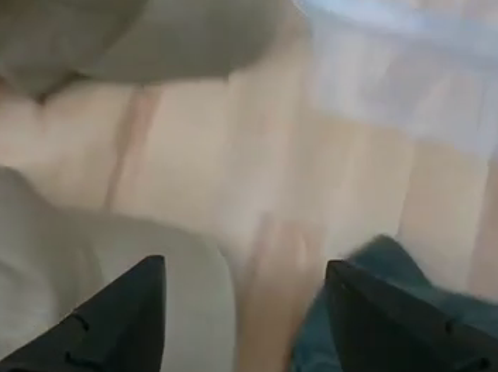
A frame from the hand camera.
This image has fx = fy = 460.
Is the tan hat at column 16, row 258 still farther away than 30 cm along the line the tool tip is pointing? -> no
left or right of the jaws: the tan hat at column 16, row 258 -> left
